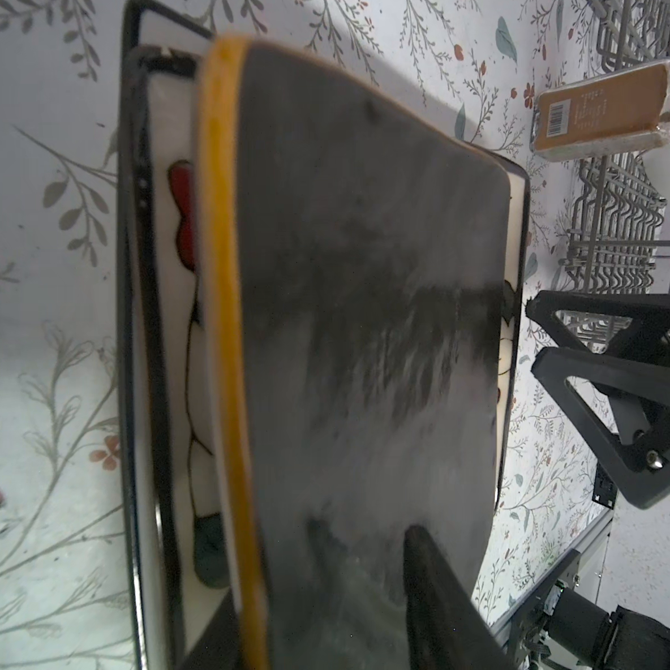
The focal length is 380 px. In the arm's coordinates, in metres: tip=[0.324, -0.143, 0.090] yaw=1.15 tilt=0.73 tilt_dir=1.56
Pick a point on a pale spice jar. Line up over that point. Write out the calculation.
Pale spice jar: at (629, 110)
Spot straight below the gripper: (347, 551)
Error right in the picture ≈ 0.263 m
Error up in the picture ≈ 0.153 m
Picture right, in the arm's axes = (cos(yaw), sin(yaw)) = (cos(1.15), sin(1.15)) = (0.408, 0.913)
Picture up, in the arm's axes = (-sin(yaw), cos(yaw)) = (-0.913, 0.408)
Move = error right × picture right + error up × picture up = 0.263 × (0.408, 0.913) + 0.153 × (-0.913, 0.408) = (-0.032, 0.303) m
New position = tip + move = (0.324, -0.143) + (-0.032, 0.303) = (0.292, 0.160) m
Length of the move = √((-0.032)² + 0.303²) = 0.305 m
Lined up to begin with (within 0.02 m)? 0.305 ≥ 0.02, so no
